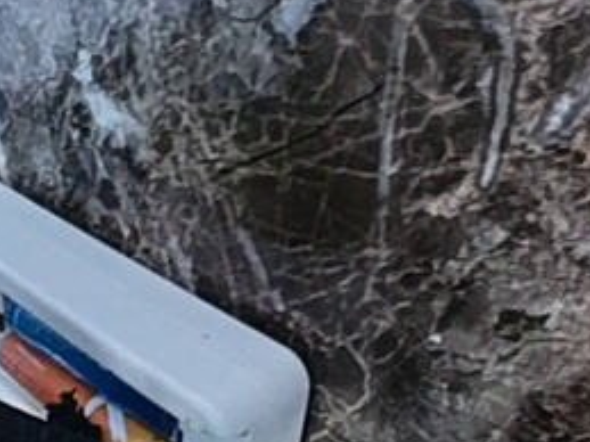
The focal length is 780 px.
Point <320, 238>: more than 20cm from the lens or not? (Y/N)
N.

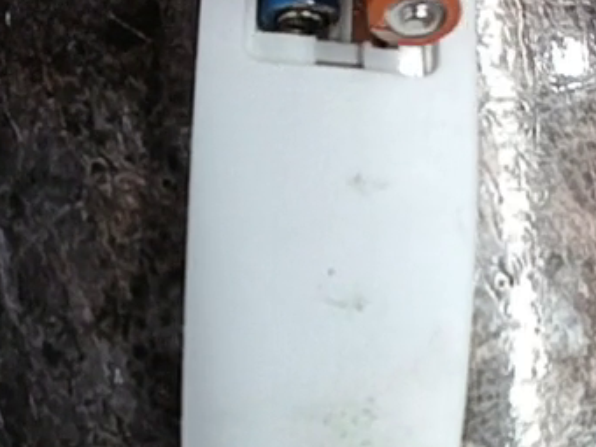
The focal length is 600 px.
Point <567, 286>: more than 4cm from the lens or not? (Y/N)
Y.

